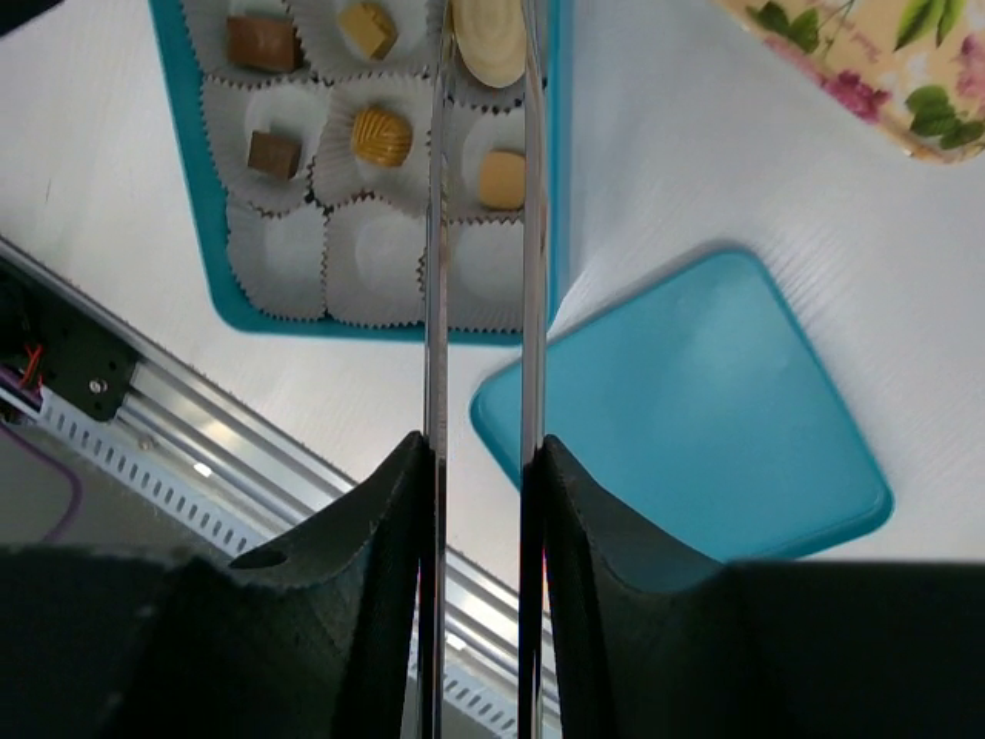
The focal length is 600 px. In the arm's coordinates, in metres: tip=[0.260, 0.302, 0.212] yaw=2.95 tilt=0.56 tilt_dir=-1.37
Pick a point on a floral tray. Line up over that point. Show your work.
Floral tray: pixel (901, 62)
Spot straight below the gripper: (572, 279)
Error right in the image ≈ 0.137 m
Error up in the image ≈ 0.104 m
Image right, in the arm's axes = (cos(yaw), sin(yaw)) = (cos(2.95), sin(2.95)) = (-0.982, 0.190)
Image up, in the arm's axes = (-sin(yaw), cos(yaw)) = (-0.190, -0.982)
Move = error right × image right + error up × image up = 0.137 × (-0.982, 0.190) + 0.104 × (-0.190, -0.982) = (-0.154, -0.076) m
Target = tip + move = (0.260, 0.302) + (-0.154, -0.076) = (0.106, 0.226) m
Length of the move = √((-0.154)² + (-0.076)²) = 0.172 m
Lined up to begin with (within 0.02 m)? 0.172 ≥ 0.02, so no
